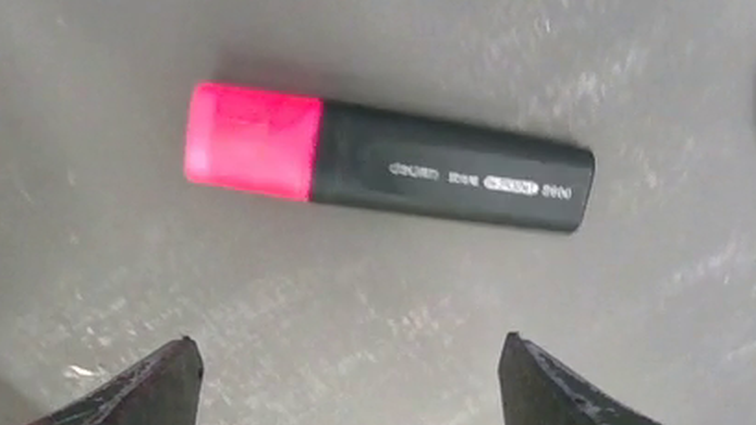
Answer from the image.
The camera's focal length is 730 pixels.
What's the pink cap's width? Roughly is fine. 33 millimeters
